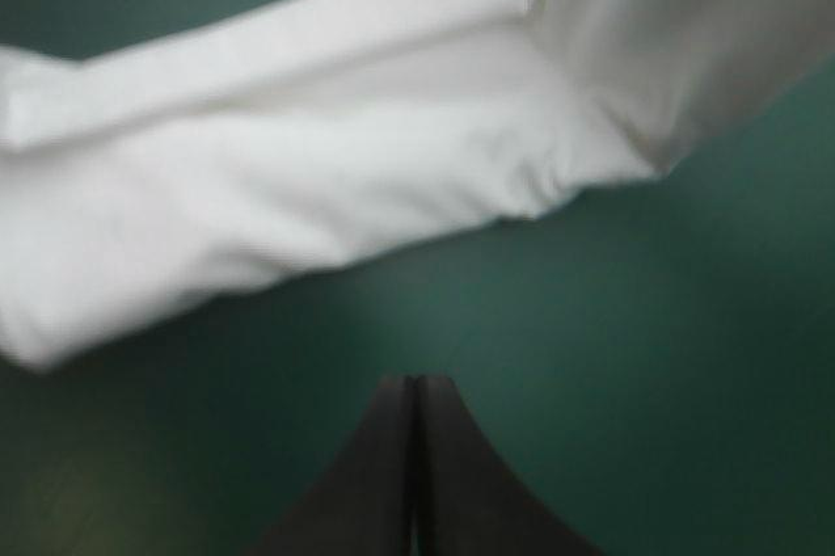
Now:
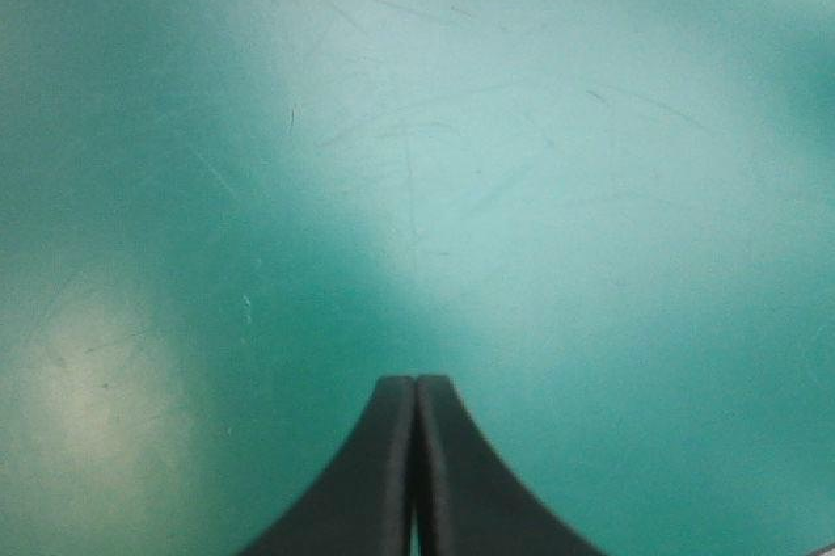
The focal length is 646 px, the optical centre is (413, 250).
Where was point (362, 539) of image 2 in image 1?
on the gripper
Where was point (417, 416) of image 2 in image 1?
on the gripper
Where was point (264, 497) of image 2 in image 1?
out of view
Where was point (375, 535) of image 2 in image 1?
on the gripper
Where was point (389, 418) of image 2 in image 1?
on the gripper
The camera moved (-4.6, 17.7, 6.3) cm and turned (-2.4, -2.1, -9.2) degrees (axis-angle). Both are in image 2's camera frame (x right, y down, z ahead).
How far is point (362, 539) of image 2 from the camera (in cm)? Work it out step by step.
In image 1: it moves with the camera, so can't triangulate
Depth ≈ 6.8 cm
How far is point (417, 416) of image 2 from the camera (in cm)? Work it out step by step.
In image 1: it moves with the camera, so can't triangulate
Depth ≈ 9.9 cm
